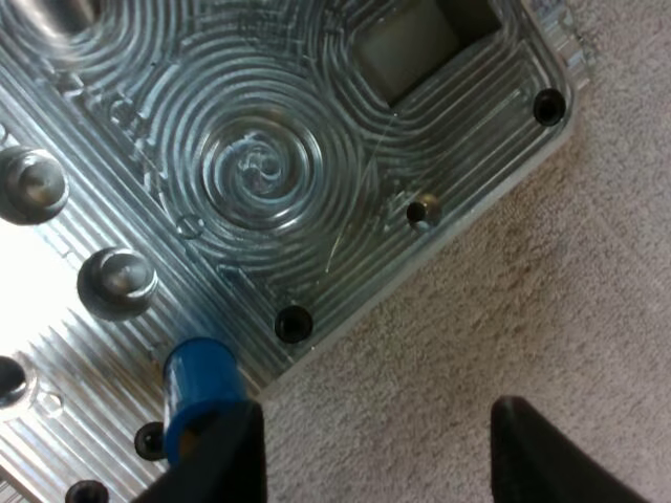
distant one of the point at <624, 194>, the point at <167, 146>: The point at <624, 194>.
the point at <409, 59> camera distance: 7.0 inches.
camera range gap the point at <454, 275> over the point at <22, 99>: 3.9 inches.
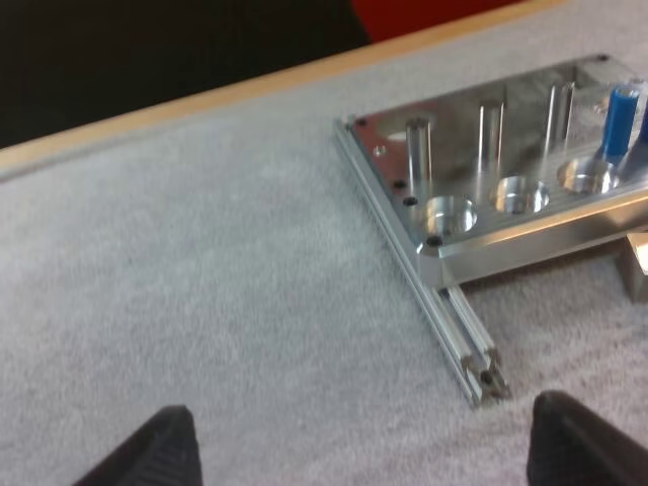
distant one of the point at <278, 66>, the point at <138, 464>: The point at <278, 66>.
the point at <241, 385> camera distance: 16.1 inches.
camera range gap the point at <201, 120> over the point at <576, 101>: 7.0 inches.
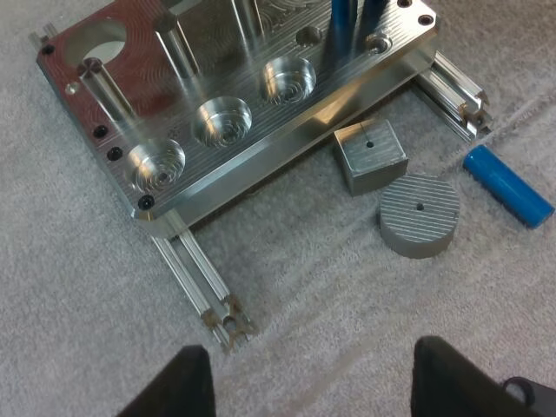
distant one of the point at <171, 15>, the point at <101, 197>: The point at <101, 197>.
the point at <136, 233> camera distance: 15.3 inches.
camera range gap the point at <10, 108> over the point at <162, 157>: 4.1 inches.
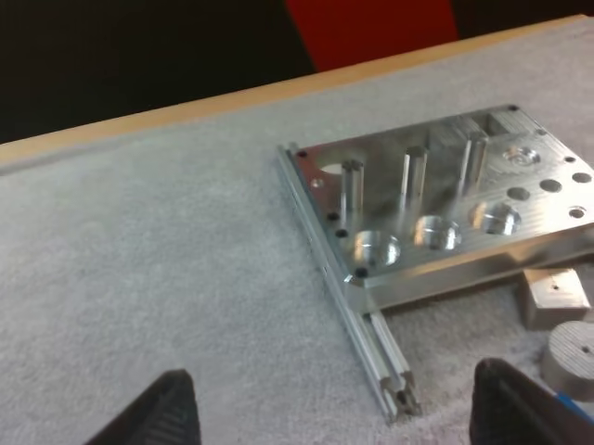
distant one of the point at <178, 231>, the point at <447, 218>: The point at <178, 231>.
the point at <122, 68> camera distance: 37.4 inches.
